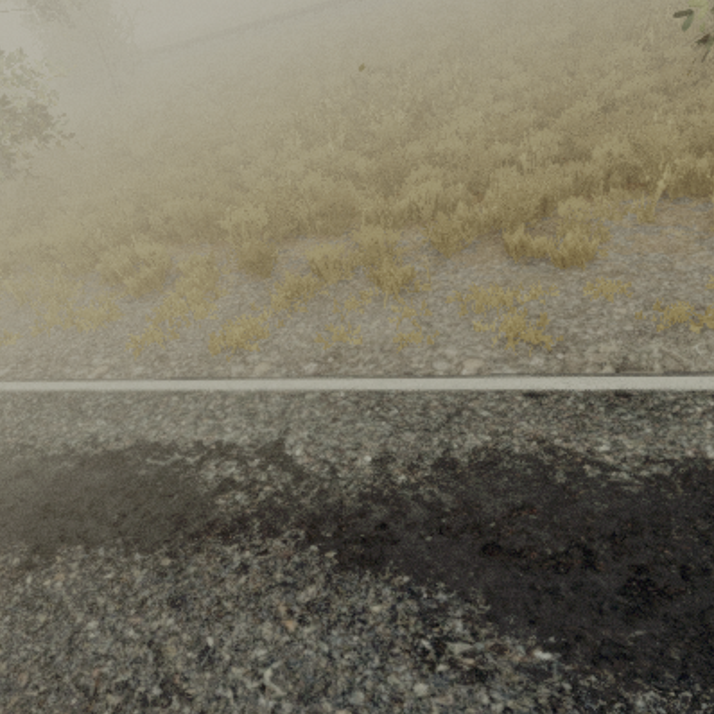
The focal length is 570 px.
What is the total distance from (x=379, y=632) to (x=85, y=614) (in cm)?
185

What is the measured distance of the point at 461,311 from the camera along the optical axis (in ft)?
19.0

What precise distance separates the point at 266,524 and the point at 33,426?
2.94m

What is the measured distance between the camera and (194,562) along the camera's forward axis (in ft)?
12.0

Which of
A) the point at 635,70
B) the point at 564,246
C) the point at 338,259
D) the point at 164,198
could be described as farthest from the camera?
the point at 635,70

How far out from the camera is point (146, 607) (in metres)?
3.42

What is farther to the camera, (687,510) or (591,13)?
(591,13)

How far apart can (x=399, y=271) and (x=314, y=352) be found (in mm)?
1406

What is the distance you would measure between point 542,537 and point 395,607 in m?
0.95

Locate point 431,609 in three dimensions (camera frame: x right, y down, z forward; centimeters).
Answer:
(38, 136, 321)

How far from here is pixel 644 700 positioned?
2.75 m

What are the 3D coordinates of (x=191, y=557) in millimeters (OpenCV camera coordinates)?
(-1113, 1322, 3692)

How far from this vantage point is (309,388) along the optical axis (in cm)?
506

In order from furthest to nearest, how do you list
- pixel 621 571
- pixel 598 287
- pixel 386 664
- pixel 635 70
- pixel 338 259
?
pixel 635 70, pixel 338 259, pixel 598 287, pixel 621 571, pixel 386 664

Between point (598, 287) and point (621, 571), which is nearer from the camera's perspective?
point (621, 571)

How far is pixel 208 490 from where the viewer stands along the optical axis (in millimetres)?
4173

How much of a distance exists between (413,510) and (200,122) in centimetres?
1388

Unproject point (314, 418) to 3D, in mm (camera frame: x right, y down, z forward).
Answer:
(-372, 501, 4689)

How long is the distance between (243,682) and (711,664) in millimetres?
2203

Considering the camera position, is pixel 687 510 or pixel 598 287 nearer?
pixel 687 510

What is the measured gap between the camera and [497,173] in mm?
8160

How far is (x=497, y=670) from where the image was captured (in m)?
2.92

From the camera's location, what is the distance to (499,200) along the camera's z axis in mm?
6794
